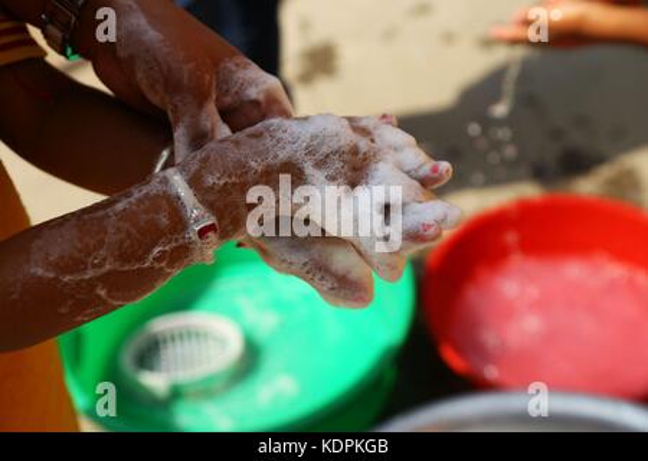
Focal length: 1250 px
- Q: distance between the green plastic bucket at [268, 369] and the white plastic strainer at [182, 355] (meters)? Number only.
= 0.09
- What distance is the white plastic strainer at [182, 355] from the camera at (meters)? Number only.
= 1.27
- What distance is the green plastic bucket at [268, 369] from the camera at (meters)? Number only.
= 1.29
